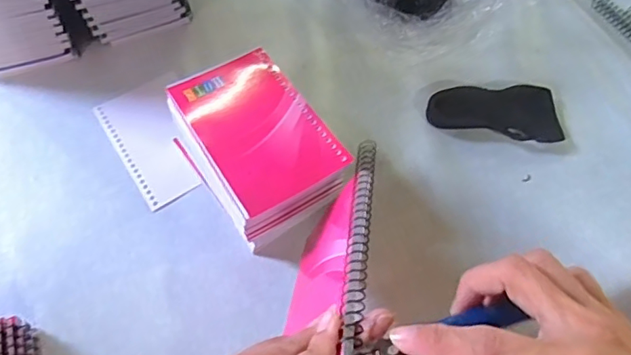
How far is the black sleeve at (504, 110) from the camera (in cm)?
46.6
